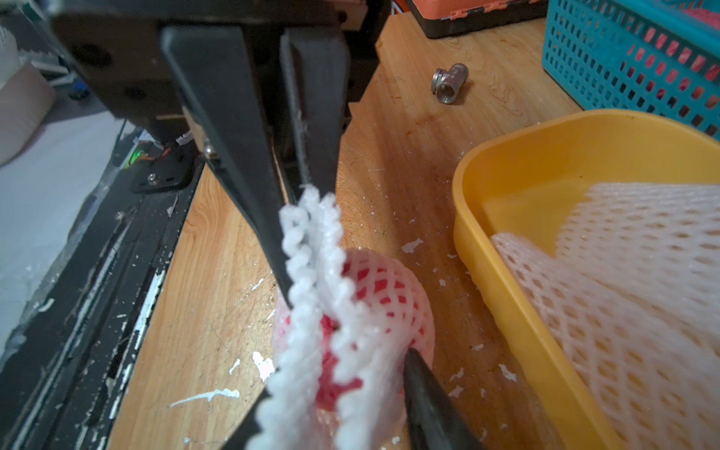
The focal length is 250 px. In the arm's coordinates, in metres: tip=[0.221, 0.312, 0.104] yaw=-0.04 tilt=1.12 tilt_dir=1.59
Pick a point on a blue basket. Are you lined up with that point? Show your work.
Blue basket: pixel (631, 55)
Going straight down, the gripper lands at: (368, 390)
Error right in the image ≈ 0.226 m
Error up in the image ≈ 0.210 m
Image right, in the arm's axes = (cos(yaw), sin(yaw)) = (cos(-0.04), sin(-0.04)) = (0.999, -0.040)
Image up, in the arm's axes = (-sin(yaw), cos(yaw)) = (0.040, 0.999)
Move = error right · image right + error up · image up = 0.226 · (0.999, -0.040) + 0.210 · (0.040, 0.999) = (0.234, 0.201) m
New position = tip + move = (0.221, 0.312) + (0.234, 0.201) = (0.455, 0.513) m
Length of the move = √(0.234² + 0.201²) = 0.308 m
Lined up (within 0.02 m)? 0.308 ≥ 0.02, so no
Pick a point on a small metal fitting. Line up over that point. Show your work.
Small metal fitting: pixel (448, 80)
Going straight down, the gripper lands at: (368, 390)
Error right in the image ≈ 0.107 m
Error up in the image ≈ 0.296 m
Image right, in the arm's axes = (cos(yaw), sin(yaw)) = (cos(-0.04), sin(-0.04)) = (0.999, -0.040)
Image up, in the arm's axes = (-sin(yaw), cos(yaw)) = (0.040, 0.999)
Move = error right · image right + error up · image up = 0.107 · (0.999, -0.040) + 0.296 · (0.040, 0.999) = (0.119, 0.291) m
New position = tip + move = (0.221, 0.312) + (0.119, 0.291) = (0.340, 0.603) m
Length of the move = √(0.119² + 0.291²) = 0.314 m
Lined up before moving (within 0.02 m)? 0.314 ≥ 0.02, so no
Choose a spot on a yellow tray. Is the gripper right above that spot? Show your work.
Yellow tray: pixel (523, 179)
Going straight down, the gripper lands at: (368, 390)
Error right in the image ≈ 0.138 m
Error up in the image ≈ 0.140 m
Image right, in the arm's axes = (cos(yaw), sin(yaw)) = (cos(-0.04), sin(-0.04)) = (0.999, -0.040)
Image up, in the arm's axes = (-sin(yaw), cos(yaw)) = (0.040, 0.999)
Move = error right · image right + error up · image up = 0.138 · (0.999, -0.040) + 0.140 · (0.040, 0.999) = (0.143, 0.134) m
New position = tip + move = (0.221, 0.312) + (0.143, 0.134) = (0.364, 0.446) m
Length of the move = √(0.143² + 0.134²) = 0.196 m
Lined up (within 0.02 m)? 0.196 ≥ 0.02, so no
